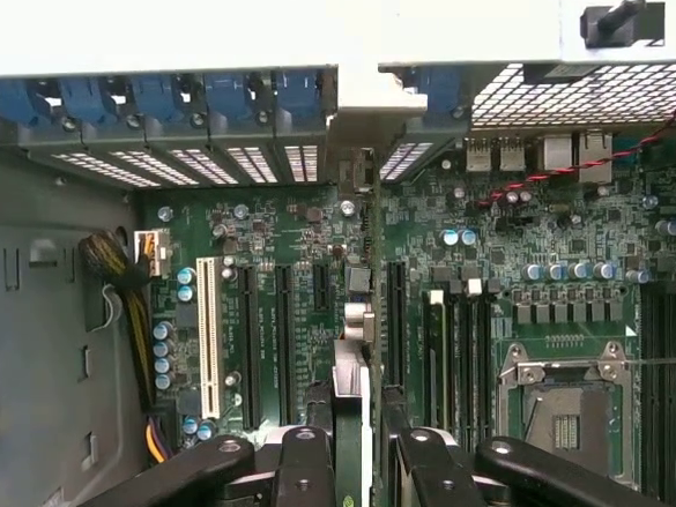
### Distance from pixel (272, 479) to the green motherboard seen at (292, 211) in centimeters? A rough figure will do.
~17cm

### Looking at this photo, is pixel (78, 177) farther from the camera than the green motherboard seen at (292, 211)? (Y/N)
N.

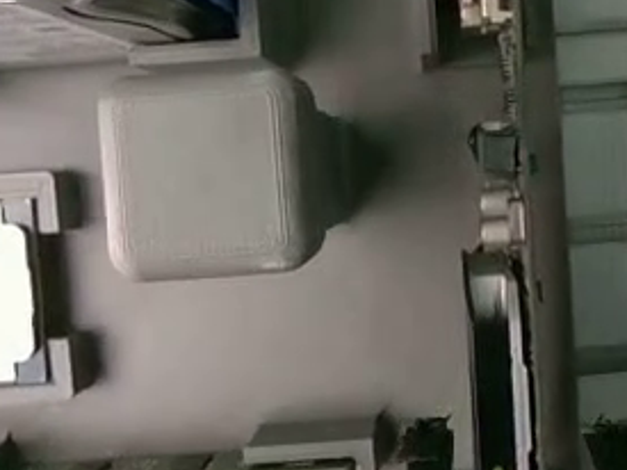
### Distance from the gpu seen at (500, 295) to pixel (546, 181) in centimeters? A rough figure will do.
~8cm

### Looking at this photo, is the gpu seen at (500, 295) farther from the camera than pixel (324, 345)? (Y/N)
N.

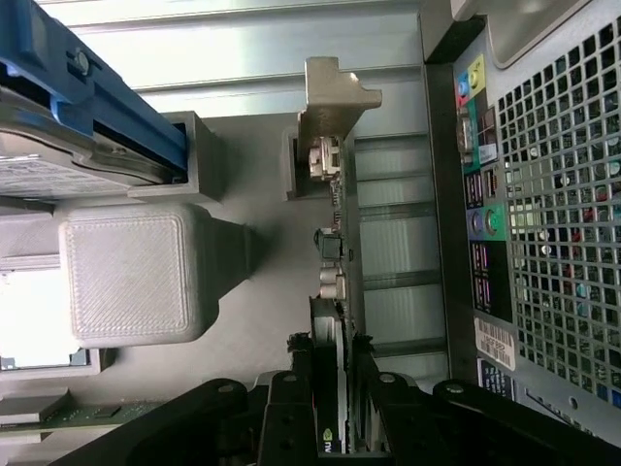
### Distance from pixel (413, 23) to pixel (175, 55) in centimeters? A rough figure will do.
~14cm

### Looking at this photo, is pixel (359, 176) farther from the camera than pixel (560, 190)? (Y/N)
Y.

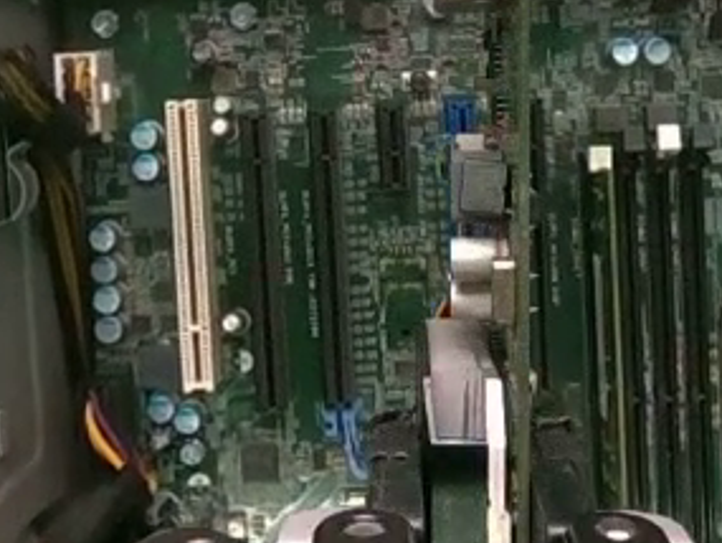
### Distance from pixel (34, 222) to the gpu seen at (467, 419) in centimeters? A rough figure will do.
~18cm

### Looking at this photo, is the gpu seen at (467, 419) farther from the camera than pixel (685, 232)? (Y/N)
N.

